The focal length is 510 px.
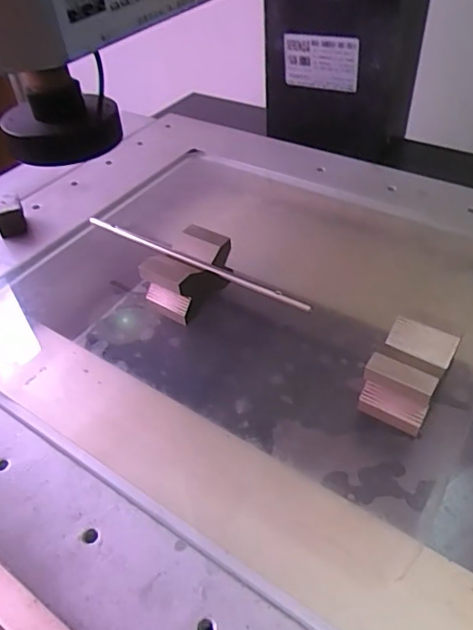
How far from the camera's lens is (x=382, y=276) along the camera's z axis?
40.1 cm

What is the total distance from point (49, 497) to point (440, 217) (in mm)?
372

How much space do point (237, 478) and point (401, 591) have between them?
0.108 meters

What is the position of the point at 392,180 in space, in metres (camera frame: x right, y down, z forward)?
(0.149, -0.129, 0.485)

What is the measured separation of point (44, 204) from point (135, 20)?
25.9 centimetres

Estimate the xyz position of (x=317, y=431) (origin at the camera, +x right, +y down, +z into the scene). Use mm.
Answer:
(48, 69, 300)

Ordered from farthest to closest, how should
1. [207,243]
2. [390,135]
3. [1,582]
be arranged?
[390,135]
[207,243]
[1,582]

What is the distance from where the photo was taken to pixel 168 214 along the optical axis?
45.6 cm

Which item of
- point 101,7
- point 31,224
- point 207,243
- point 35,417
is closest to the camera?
point 101,7

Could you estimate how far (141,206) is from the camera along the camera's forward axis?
0.469 metres

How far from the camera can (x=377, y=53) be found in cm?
56.0

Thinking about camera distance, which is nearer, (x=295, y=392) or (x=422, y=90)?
(x=295, y=392)

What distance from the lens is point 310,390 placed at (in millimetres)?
321

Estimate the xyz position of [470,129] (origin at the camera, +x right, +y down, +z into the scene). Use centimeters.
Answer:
(34.7, -27.6, 75.2)

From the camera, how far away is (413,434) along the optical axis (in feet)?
0.954

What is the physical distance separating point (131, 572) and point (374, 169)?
41.2cm

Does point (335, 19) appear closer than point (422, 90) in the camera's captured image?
Yes

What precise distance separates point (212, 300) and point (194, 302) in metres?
0.019

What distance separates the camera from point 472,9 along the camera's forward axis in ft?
2.049

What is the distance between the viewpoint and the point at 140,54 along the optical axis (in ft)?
2.462

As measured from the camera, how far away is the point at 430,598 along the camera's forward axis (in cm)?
26.3

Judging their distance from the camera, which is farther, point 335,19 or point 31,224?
point 335,19

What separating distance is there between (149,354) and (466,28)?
607 mm
